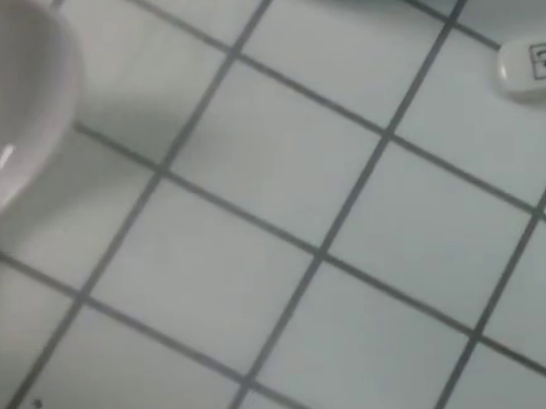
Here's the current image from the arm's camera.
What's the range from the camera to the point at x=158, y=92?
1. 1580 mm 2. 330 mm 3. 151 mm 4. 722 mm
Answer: 2.
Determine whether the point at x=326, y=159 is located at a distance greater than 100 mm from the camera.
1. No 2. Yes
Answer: 2.
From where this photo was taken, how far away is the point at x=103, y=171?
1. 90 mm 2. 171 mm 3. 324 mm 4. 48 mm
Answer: 3.
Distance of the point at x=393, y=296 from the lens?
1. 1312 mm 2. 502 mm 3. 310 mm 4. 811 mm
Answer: 3.
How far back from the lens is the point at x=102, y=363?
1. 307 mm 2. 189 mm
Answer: 1.
